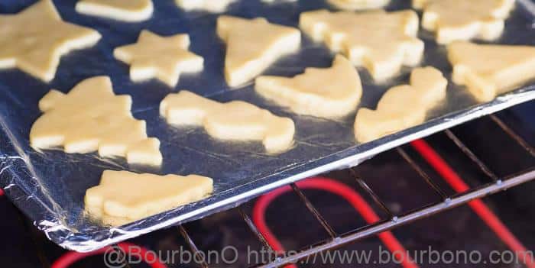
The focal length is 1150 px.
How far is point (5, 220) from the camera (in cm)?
60.9
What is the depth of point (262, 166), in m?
0.532
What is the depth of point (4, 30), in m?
0.619
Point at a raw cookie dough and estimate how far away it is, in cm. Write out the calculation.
Position in the image: (230, 119)
Edges: (161, 102), (293, 136)
Size in the image = √((293 - 161)² + (136 - 102)²) = 136 px
Physical size ≈ 6.5 cm
Distance from the camera = focal length × physical size / size in the image = 1150 × 6.5 / 136 = 55.0 cm
